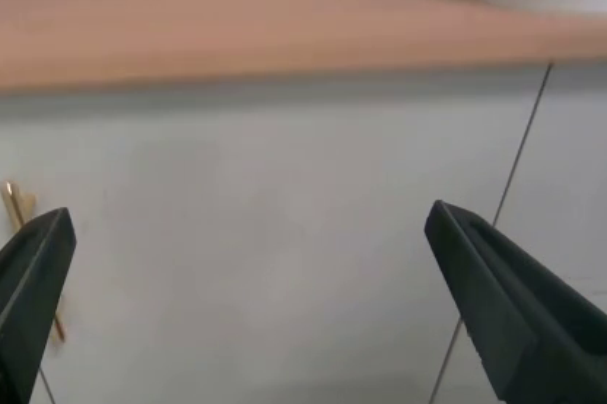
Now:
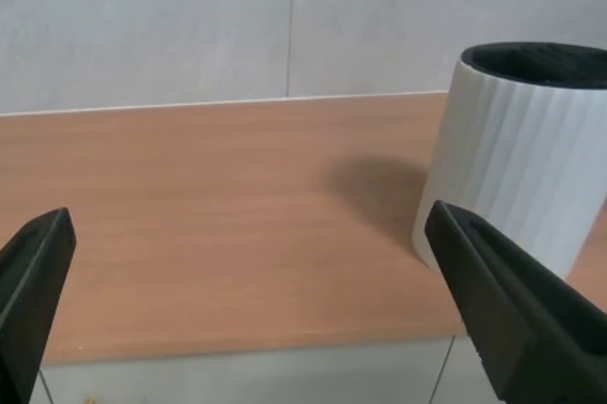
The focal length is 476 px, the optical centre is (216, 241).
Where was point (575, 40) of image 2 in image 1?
out of view
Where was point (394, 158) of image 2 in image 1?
out of view
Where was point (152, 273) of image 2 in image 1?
[114, 14]
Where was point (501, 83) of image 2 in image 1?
out of view
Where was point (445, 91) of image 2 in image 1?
out of view
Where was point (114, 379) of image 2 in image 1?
[47, 115]
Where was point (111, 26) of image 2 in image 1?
out of view
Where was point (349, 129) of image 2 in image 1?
out of view
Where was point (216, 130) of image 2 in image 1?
out of view
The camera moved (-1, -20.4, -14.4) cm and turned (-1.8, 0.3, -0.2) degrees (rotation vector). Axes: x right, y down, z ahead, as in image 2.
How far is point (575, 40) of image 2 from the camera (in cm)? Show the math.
In image 1: out of view, so can't triangulate
Estimated depth: about 85.8 cm
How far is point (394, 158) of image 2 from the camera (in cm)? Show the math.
In image 1: out of view, so can't triangulate
Estimated depth: about 66.1 cm
